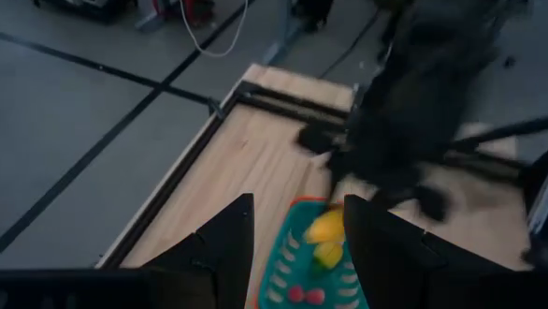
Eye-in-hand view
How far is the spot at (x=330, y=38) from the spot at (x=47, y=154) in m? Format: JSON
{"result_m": 2.35}
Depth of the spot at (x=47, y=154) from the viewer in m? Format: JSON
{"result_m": 1.78}
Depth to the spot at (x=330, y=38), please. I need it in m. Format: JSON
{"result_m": 2.75}
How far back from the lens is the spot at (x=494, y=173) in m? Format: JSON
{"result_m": 0.72}
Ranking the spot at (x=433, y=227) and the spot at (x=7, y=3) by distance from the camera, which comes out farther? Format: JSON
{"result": "spot at (x=7, y=3)"}
